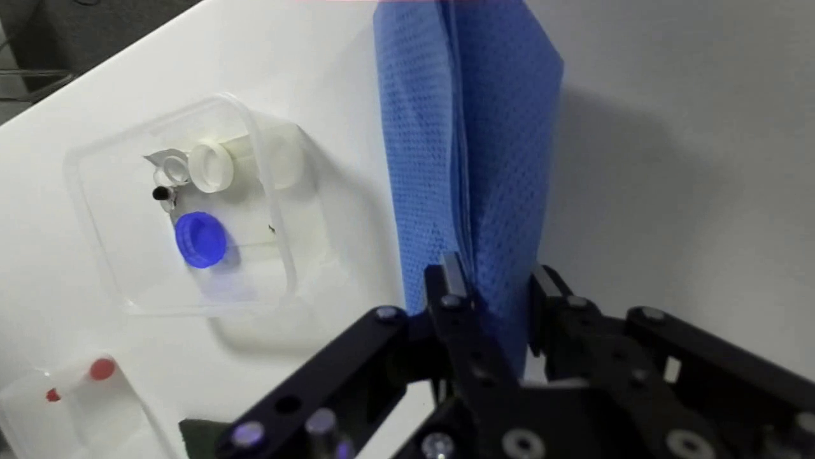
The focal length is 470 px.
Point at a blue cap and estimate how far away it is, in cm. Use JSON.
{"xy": [202, 240], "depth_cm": 30.7}
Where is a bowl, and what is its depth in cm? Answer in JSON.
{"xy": [134, 255], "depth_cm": 36.5}
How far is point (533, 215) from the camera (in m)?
0.144
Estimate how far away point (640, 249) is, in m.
0.207
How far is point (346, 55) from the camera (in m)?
0.243
